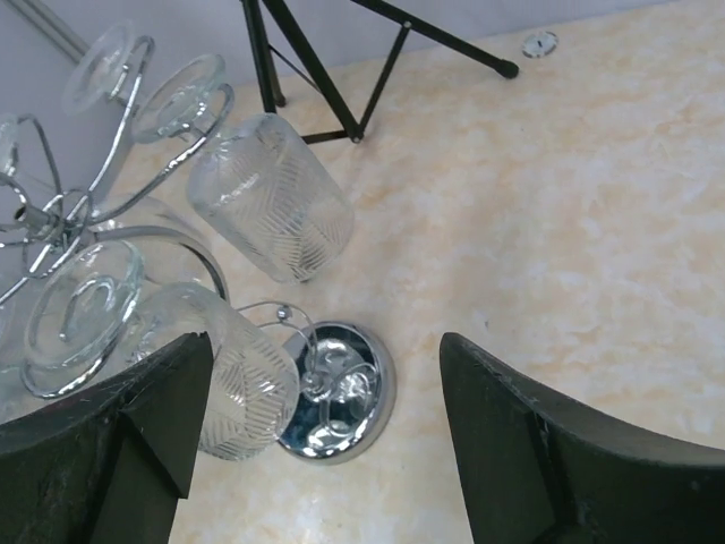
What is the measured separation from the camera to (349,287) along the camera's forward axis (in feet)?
1.83

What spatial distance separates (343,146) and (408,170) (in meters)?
0.12

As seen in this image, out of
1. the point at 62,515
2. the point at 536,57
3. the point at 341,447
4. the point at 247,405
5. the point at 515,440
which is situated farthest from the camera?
the point at 536,57

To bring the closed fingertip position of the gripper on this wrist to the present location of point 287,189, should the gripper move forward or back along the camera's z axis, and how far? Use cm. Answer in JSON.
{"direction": "forward", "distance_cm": 9.6}

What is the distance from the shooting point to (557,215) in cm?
49.5

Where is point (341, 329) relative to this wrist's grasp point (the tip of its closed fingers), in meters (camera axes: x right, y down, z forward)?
(-0.010, 0.039, 0.372)

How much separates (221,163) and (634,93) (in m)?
0.48

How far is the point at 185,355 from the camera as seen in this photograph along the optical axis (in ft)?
0.39

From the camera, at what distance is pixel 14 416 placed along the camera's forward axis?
0.713ft

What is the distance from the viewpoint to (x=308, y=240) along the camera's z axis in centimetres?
26.4

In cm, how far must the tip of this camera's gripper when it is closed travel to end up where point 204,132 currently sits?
11.8

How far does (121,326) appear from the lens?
0.17m

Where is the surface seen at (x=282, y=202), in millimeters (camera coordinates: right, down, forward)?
(-40, -35, 245)

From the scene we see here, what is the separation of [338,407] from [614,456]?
1.409 feet

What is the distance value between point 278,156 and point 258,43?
0.936 ft

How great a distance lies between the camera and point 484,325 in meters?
0.47

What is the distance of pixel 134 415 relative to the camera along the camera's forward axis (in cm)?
8.9

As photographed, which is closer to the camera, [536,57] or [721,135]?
[721,135]

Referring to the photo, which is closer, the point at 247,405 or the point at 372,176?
the point at 247,405

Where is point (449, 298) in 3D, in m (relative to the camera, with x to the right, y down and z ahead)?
(0.087, 0.027, 0.502)

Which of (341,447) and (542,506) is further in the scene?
(341,447)

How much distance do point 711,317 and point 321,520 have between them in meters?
0.37

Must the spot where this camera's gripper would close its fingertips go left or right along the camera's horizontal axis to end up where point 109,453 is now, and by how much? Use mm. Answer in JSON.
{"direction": "left", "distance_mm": 30}

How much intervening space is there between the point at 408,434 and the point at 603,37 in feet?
1.62

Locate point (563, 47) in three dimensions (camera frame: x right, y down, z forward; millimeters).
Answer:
(237, -266, 591)

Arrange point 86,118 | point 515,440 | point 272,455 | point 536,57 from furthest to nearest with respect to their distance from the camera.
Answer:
point 86,118
point 536,57
point 272,455
point 515,440

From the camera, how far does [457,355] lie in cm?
13.2
